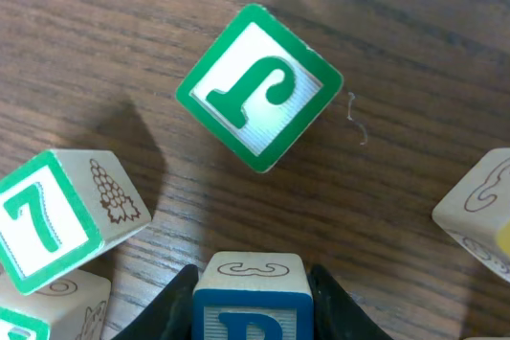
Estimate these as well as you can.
The range from the camera to the green block at (260, 85) is 7cm.
The breadth of the green block at (260, 85) is about 3cm.
